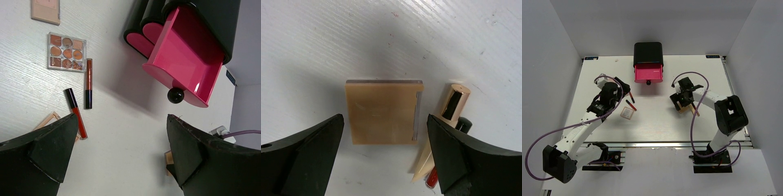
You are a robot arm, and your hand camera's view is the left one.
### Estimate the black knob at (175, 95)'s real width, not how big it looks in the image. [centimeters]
3.1cm

